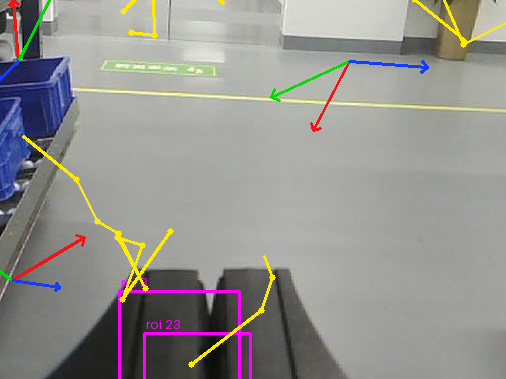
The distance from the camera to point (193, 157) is 2.64m.
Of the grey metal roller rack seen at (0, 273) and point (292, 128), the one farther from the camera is point (292, 128).
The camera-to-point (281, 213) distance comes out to 2.23m.
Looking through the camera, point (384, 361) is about 1.58m away.
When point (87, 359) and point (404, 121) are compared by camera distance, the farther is point (404, 121).
